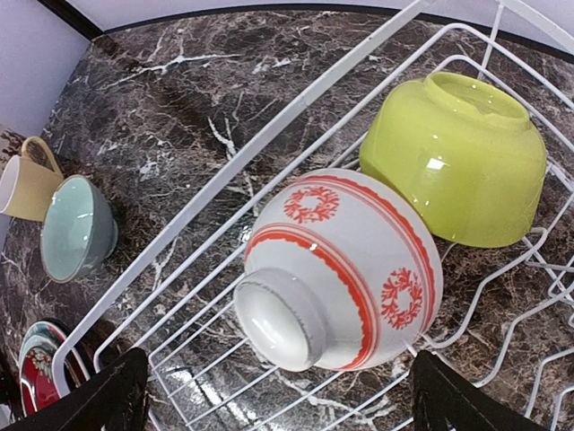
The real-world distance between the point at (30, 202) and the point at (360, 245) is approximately 16.0 in.
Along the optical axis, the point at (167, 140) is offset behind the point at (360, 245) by 8.5 in.
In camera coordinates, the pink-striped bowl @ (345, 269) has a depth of 4.5 in.
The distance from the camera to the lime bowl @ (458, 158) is 4.6 in.
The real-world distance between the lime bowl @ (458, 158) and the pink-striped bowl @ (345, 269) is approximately 2.8 in.
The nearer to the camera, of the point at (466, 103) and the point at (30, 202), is the point at (466, 103).
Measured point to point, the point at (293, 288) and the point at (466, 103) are 4.5 in apart.
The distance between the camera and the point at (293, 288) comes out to 4.7 in.
